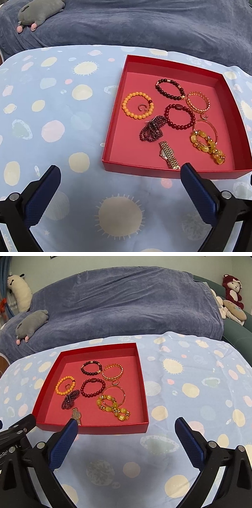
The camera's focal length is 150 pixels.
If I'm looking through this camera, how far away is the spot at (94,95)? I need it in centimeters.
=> 29.5 centimeters
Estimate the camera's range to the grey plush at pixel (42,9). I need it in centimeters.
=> 66.5 centimeters
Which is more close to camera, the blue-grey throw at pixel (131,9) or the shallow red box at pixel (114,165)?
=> the shallow red box
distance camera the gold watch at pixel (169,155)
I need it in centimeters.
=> 22.4 centimeters
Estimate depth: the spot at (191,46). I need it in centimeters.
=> 72.3 centimeters
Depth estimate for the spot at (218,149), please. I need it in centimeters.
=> 23.7 centimeters
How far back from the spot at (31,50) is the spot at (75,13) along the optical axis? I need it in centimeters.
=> 36.4 centimeters
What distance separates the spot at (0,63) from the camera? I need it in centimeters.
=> 74.7 centimeters
